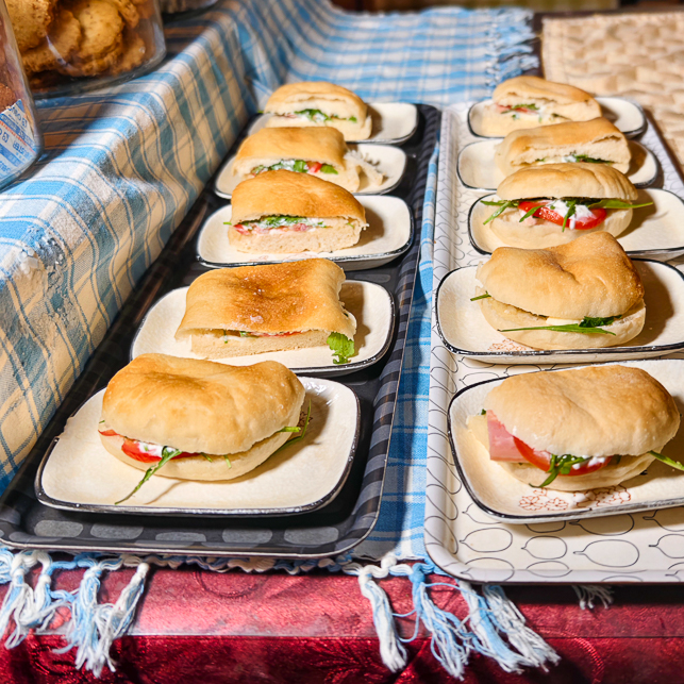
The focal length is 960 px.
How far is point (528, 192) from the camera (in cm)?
71.3
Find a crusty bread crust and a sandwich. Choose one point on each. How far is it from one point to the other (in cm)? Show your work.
Crusty bread crust: pixel (201, 402), depth ≈ 50.7 cm
Sandwich: pixel (577, 427), depth ≈ 48.7 cm
Gap in the image plane ≈ 19.6 cm
Depth gap = 50.7 − 48.7 = 2.0 cm
Total distance = √(gap in the image plane² + depth gap²) = √(19.6² + 2.0²) = 19.7 cm
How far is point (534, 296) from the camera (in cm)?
58.9
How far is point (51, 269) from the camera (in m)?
0.557
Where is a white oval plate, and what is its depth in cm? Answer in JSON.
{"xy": [660, 486], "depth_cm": 50.5}
